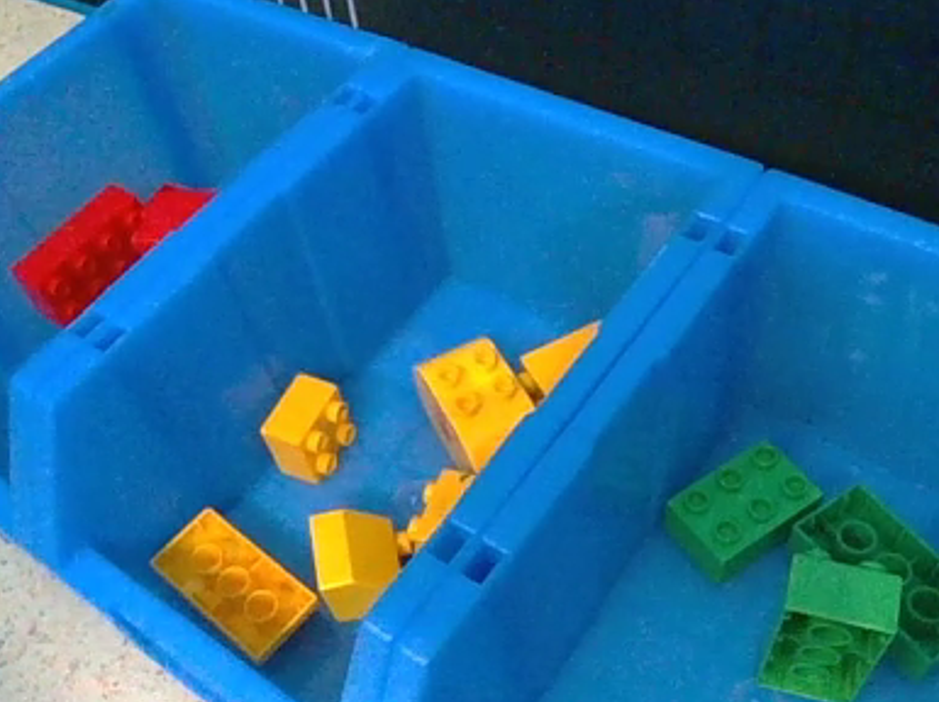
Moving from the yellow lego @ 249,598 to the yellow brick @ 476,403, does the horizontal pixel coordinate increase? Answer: yes
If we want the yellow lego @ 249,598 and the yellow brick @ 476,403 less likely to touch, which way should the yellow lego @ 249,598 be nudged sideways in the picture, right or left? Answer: left
